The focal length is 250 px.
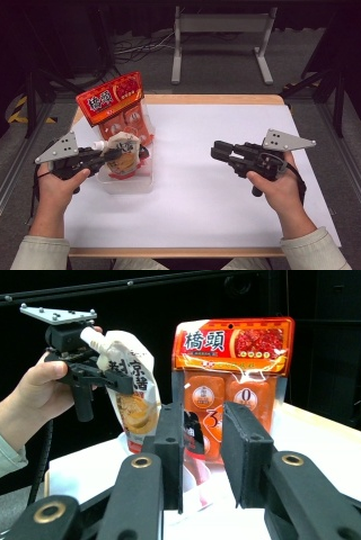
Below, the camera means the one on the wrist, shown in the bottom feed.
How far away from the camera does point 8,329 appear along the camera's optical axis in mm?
958

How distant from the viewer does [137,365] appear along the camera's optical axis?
0.26m

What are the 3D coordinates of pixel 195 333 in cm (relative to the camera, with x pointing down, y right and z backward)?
(-11.9, 2.5, -40.6)

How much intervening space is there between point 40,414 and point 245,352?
324 millimetres

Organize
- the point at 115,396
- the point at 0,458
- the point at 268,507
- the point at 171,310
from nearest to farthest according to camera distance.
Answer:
the point at 268,507, the point at 115,396, the point at 0,458, the point at 171,310

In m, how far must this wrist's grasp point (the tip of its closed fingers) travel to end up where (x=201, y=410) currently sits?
0.29

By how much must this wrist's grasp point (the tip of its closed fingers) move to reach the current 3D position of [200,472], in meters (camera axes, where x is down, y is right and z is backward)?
(0.082, 0.017, -0.218)

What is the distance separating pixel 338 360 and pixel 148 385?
156.2cm

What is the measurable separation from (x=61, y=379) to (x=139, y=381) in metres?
0.12

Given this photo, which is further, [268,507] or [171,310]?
[171,310]

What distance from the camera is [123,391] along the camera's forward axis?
11.45 inches

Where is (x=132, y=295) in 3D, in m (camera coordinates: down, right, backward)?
(-0.503, -0.219, -1.118)

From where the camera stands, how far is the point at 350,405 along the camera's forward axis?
1509 millimetres

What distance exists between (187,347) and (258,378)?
12.5 centimetres

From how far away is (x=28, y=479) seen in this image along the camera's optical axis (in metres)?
1.22

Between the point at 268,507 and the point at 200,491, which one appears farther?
the point at 200,491

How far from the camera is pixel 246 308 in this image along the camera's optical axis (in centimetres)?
146.9

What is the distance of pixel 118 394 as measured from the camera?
30.7 cm

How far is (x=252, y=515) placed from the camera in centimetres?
32.5

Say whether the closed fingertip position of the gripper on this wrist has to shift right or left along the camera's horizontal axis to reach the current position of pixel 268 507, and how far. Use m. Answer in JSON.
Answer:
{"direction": "right", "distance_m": 0.017}

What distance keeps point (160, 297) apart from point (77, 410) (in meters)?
0.97

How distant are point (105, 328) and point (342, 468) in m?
1.04

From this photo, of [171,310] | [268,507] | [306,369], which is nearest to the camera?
[268,507]

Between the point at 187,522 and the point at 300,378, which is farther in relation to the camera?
the point at 300,378

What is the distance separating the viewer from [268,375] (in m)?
0.37

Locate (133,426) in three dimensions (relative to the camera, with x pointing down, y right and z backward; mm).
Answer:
(29, -61, -320)

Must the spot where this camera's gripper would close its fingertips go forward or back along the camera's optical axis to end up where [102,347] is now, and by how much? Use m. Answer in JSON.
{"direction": "forward", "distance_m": 0.160}
